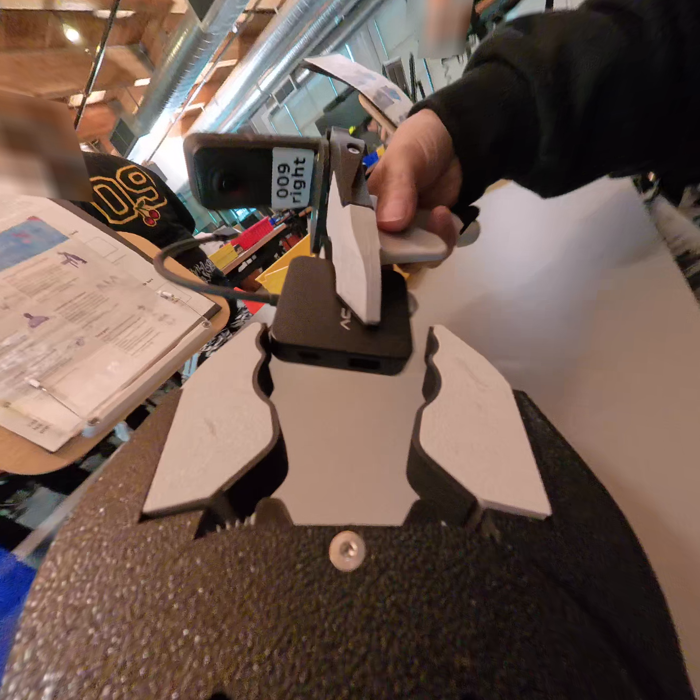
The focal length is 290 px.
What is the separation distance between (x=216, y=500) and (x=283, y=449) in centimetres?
1.9

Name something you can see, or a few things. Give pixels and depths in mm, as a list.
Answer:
- switch (341, 322): 126 mm

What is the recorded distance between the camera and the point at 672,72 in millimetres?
186

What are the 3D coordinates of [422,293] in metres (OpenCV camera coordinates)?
(0.101, -0.079, 0.410)

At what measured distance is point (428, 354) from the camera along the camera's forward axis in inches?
4.61

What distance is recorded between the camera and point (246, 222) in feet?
15.500

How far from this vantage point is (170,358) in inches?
16.37

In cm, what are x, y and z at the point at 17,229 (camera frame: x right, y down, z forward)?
(-47.5, -17.2, 42.0)

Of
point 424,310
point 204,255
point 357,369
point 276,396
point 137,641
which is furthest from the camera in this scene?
point 204,255

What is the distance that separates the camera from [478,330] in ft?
0.957

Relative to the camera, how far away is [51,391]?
1.153 ft

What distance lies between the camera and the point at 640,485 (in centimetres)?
14.5

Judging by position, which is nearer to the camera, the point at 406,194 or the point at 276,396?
the point at 406,194

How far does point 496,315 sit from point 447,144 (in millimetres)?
169

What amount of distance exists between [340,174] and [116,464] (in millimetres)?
142

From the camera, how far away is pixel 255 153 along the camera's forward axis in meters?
0.187

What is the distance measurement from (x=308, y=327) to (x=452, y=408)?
0.216 ft

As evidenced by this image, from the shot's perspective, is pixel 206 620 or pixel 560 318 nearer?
pixel 206 620
